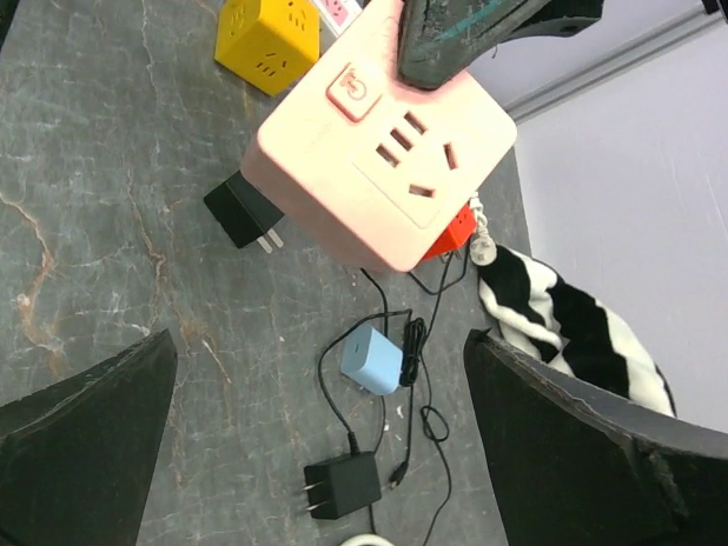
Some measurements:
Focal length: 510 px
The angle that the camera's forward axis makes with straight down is 54°.
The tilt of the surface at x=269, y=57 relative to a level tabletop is 89°.
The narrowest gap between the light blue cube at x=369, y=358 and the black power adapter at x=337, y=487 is 5.5 cm.
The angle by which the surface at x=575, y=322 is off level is 80°.
